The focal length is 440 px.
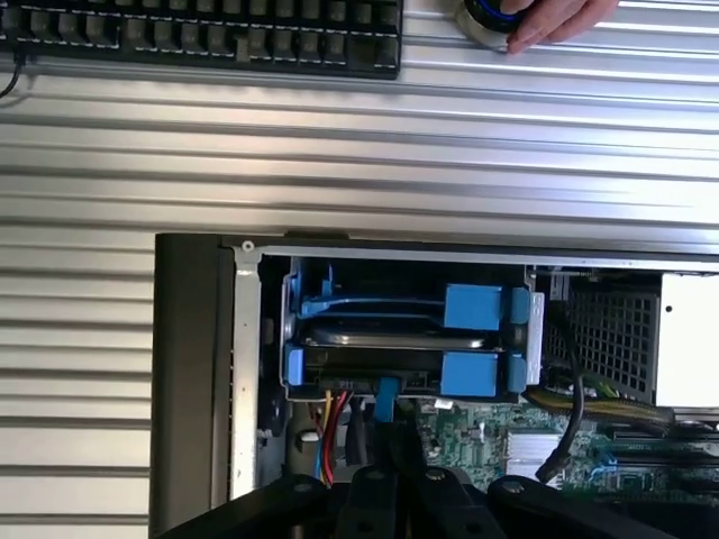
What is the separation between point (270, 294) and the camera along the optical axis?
204 mm

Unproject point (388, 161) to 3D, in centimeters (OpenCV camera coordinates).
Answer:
(2.5, -9.5, 36.8)

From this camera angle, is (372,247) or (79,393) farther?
(79,393)

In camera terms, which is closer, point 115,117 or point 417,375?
point 417,375

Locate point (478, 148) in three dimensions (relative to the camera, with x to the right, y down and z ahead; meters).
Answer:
(0.101, -0.106, 0.372)

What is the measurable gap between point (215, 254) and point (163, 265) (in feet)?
0.08

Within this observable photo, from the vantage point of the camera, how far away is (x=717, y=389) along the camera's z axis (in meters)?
0.21

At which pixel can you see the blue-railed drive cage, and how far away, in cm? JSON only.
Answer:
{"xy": [472, 305], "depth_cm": 20.9}

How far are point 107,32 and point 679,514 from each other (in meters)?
0.55

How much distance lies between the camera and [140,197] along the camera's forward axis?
0.36 metres

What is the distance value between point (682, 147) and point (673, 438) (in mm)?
246

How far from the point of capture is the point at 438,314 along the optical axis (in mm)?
229

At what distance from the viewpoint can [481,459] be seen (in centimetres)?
35.2

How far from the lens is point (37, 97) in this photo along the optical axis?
351mm

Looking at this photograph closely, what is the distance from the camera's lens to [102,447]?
36.1 cm

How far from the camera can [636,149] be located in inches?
14.88

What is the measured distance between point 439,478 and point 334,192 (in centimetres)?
29.0

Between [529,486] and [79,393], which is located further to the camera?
[79,393]
